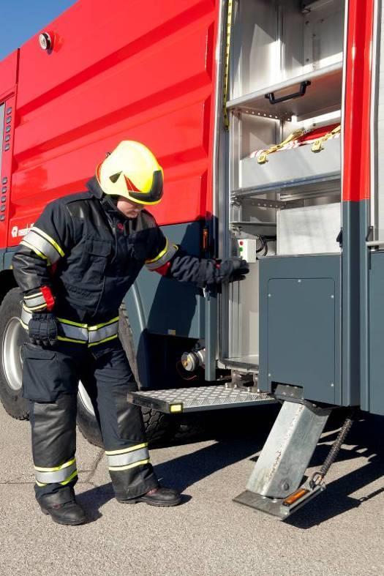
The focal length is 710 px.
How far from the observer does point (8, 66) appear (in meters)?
6.04

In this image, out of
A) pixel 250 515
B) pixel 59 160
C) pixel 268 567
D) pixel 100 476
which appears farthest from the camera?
pixel 59 160

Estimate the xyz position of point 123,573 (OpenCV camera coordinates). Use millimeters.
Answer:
(-274, 1139, 2828)

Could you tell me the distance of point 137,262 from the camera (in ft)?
12.2

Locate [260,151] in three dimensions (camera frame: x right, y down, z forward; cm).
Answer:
(36, -72, 377)

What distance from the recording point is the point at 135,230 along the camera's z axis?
3.66m

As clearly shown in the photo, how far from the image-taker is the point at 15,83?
5.91m

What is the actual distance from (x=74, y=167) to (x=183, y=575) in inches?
123

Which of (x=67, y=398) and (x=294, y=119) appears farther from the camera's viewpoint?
(x=294, y=119)

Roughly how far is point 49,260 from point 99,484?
132 centimetres

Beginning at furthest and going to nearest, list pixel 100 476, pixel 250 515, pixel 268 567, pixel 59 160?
1. pixel 59 160
2. pixel 100 476
3. pixel 250 515
4. pixel 268 567

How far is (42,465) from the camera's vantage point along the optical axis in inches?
137

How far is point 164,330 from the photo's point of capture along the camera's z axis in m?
4.07

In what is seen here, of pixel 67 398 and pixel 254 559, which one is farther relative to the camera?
pixel 67 398

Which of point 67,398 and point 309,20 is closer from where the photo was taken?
point 67,398

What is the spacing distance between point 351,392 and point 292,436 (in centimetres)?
39

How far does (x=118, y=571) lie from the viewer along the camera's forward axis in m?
2.85

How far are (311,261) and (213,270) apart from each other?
0.67m

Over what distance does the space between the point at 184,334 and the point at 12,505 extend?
4.13 feet

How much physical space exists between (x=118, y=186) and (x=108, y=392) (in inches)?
42.6

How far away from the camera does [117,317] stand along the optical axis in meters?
3.81

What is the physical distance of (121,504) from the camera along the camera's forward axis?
3.61 metres

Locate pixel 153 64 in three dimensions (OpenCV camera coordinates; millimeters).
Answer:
(-235, -1352, 4293)
